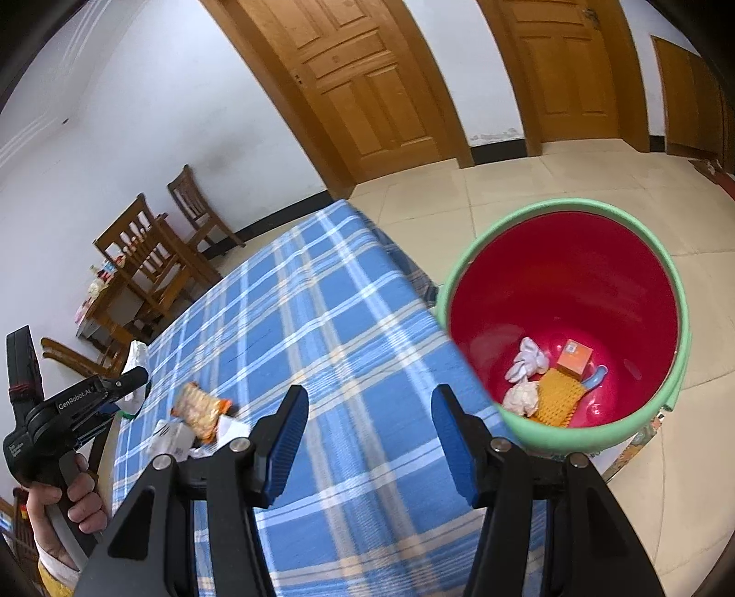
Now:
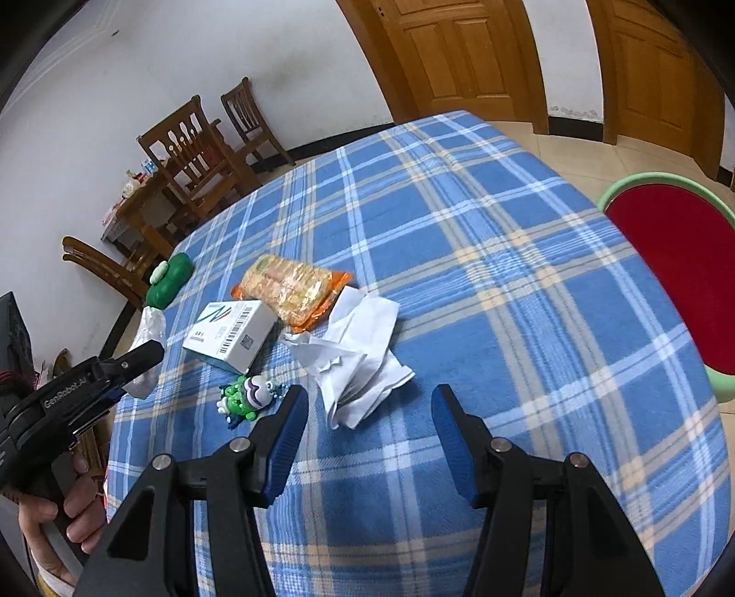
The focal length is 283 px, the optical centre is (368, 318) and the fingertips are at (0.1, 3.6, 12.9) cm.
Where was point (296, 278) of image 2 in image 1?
[201, 405]
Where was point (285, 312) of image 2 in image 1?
[198, 430]
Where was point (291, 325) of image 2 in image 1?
[202, 439]
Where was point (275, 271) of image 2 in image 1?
[191, 399]
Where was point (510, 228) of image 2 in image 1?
[333, 345]
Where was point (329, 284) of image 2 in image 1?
[219, 409]
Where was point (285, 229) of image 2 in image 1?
[203, 354]
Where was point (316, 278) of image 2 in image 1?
[211, 405]
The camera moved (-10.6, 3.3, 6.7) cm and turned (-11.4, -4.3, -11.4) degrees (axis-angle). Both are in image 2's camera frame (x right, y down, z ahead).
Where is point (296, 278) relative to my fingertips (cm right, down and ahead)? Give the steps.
Same point in image 1: (201, 405)
Lens distortion: too large to triangulate
Depth ≈ 18.9 cm
Right of the camera = (x − centre x) × depth ÷ focal length = (296 − 368) × 18.9 ÷ 283 = -4.8 cm
Down from the camera = (y − centre y) × depth ÷ focal length = (278 − 318) × 18.9 ÷ 283 = -2.7 cm
Offset = (right, down, depth) − fingertips = (-4.8, -2.7, 18.9) − (0.1, 3.6, 12.9) = (-4.9, -6.3, 6.0) cm
Between the fingers? no
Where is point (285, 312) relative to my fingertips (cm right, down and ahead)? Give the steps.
Same point in image 1: (198, 430)
Lens distortion: too large to triangulate
Depth ≈ 18.2 cm
Right of the camera ≈ -5.5 cm
Down from the camera ≈ -0.4 cm
Offset = (right, down, depth) − fingertips = (-5.5, -0.4, 18.2) − (0.1, 3.6, 12.9) = (-5.6, -4.0, 5.3) cm
Between the fingers? no
